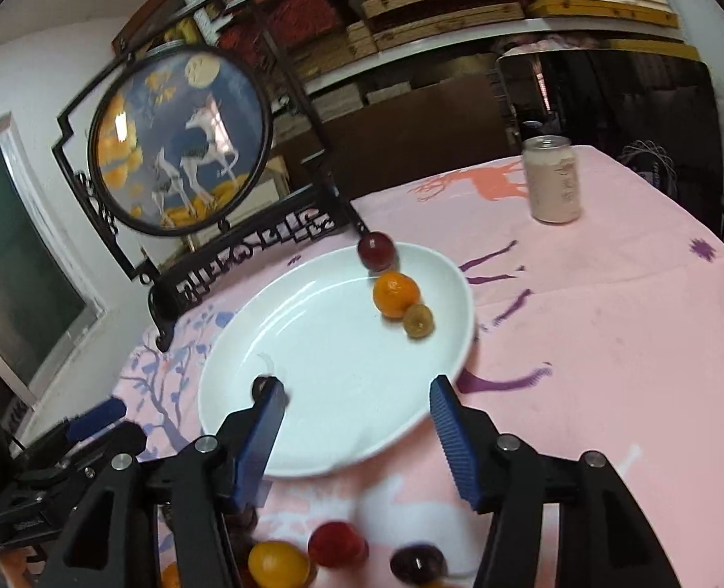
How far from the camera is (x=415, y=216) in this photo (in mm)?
436

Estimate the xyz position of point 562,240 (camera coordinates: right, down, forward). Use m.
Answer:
(0.205, -0.056, 0.271)

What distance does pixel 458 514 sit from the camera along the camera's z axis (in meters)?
0.136

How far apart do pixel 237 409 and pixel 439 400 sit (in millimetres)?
214

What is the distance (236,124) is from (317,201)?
6.84 inches

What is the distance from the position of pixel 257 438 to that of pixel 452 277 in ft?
0.679

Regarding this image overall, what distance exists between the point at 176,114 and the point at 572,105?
252.9 cm

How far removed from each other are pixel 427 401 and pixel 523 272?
16.2cm

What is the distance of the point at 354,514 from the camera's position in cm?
15.8

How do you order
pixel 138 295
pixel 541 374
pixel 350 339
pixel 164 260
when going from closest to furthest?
pixel 541 374 < pixel 350 339 < pixel 138 295 < pixel 164 260

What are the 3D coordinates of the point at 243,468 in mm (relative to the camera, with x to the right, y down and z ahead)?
(-31, 46, 69)

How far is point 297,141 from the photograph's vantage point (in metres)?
1.079

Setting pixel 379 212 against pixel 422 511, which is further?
pixel 379 212

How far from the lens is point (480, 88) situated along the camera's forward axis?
31.99 inches

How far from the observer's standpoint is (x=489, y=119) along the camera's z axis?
867mm

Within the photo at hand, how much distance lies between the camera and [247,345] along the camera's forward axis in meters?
0.319

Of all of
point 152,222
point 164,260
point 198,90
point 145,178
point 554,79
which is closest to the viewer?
point 198,90

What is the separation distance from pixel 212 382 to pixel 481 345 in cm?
24.2

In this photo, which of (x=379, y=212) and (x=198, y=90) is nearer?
(x=198, y=90)

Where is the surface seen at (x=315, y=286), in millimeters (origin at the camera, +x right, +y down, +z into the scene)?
(-52, -8, 353)

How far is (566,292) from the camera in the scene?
21.8 centimetres

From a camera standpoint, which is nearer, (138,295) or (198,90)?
(198,90)

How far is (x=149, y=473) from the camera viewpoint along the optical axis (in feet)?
0.201
